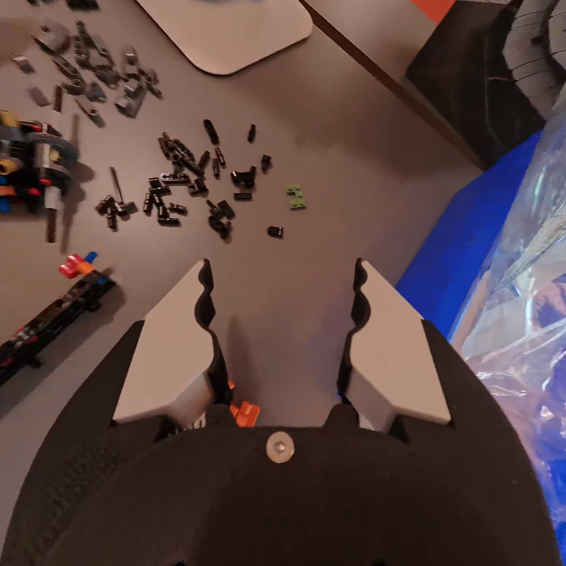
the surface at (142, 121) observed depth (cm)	20.9
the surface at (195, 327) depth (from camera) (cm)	8.4
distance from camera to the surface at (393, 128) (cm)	28.7
